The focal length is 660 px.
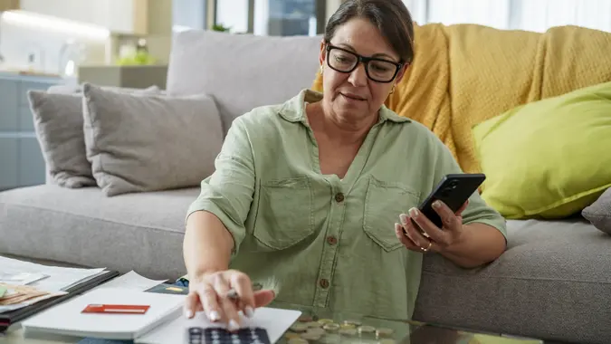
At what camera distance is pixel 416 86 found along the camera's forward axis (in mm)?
1901

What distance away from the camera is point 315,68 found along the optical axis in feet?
7.05

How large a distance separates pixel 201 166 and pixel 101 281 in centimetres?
101

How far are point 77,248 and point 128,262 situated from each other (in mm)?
175

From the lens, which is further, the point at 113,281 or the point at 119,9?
the point at 119,9

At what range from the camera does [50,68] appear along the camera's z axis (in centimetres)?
512

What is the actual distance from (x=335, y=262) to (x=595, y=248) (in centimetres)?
54

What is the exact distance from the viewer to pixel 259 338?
0.80m

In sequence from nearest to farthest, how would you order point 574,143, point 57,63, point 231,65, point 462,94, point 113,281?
point 113,281
point 574,143
point 462,94
point 231,65
point 57,63

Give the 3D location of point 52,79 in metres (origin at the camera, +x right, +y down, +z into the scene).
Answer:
(-1.71, -0.63, 4.46)

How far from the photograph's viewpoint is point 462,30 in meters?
1.99

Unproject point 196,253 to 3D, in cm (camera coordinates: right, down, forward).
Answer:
(-16, 12, 99)

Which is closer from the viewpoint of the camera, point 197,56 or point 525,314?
point 525,314

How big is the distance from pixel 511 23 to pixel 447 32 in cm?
272

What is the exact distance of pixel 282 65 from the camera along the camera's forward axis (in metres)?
2.18

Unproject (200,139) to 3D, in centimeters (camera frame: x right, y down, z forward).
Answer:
(-34, -10, 211)

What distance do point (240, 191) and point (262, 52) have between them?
3.73 ft

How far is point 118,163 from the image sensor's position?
1.95 m

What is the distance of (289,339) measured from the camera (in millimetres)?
835

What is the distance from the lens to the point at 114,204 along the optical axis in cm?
183

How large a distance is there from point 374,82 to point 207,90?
1147 millimetres

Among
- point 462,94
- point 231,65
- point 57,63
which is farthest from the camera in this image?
point 57,63

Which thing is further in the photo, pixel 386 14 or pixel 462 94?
pixel 462 94
